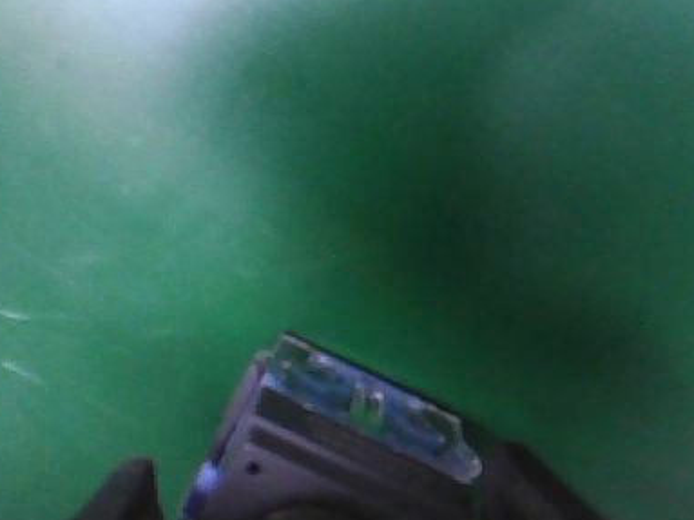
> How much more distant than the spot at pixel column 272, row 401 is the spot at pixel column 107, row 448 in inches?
1.2
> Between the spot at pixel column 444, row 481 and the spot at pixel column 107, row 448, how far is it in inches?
2.3
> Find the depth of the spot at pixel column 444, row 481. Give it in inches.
4.4
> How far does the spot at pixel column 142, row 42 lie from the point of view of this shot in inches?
5.0
